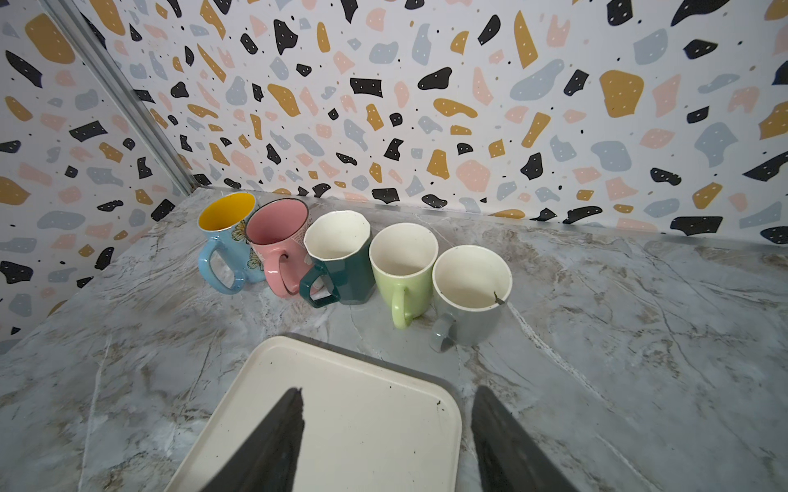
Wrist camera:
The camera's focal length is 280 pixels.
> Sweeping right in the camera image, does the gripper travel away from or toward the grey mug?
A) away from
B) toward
B
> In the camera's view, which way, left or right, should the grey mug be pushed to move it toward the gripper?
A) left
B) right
A
